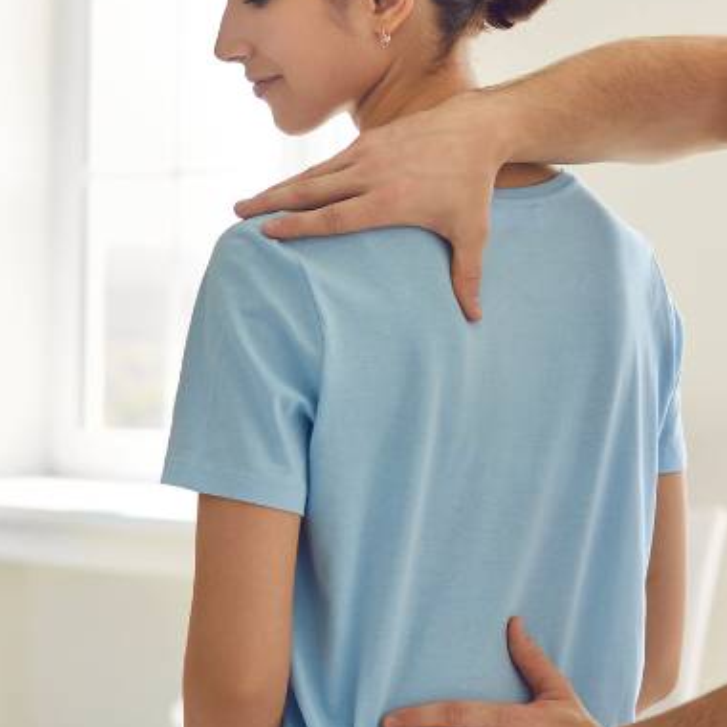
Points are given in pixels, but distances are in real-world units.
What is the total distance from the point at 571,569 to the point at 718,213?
2198 millimetres

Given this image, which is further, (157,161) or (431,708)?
(157,161)

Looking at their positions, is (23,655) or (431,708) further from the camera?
(23,655)

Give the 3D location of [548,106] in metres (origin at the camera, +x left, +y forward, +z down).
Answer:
(-0.13, 1.82, -0.18)

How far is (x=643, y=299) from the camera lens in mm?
1702

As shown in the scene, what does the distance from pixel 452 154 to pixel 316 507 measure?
251 mm

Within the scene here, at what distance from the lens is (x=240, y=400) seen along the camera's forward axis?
1559 millimetres

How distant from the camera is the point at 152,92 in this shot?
5627mm

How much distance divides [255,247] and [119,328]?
13.5ft

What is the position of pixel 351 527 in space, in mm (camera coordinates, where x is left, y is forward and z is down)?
(8, 1598, 102)

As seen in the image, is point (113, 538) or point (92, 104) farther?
point (92, 104)

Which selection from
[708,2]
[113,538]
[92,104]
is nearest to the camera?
[708,2]

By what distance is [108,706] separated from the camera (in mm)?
5228

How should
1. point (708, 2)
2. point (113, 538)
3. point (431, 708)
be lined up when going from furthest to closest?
point (113, 538) → point (708, 2) → point (431, 708)

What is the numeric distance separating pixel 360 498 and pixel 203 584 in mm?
110

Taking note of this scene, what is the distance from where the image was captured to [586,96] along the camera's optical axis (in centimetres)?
190

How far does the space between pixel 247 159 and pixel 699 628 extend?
2062 mm

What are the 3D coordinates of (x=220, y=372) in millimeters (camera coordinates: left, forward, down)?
(86, 1566, 5)

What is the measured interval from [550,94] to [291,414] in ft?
1.29

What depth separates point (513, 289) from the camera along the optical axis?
164cm

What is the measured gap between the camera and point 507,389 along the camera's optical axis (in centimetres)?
163

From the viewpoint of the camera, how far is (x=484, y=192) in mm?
1656

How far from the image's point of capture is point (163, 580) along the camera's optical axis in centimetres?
505
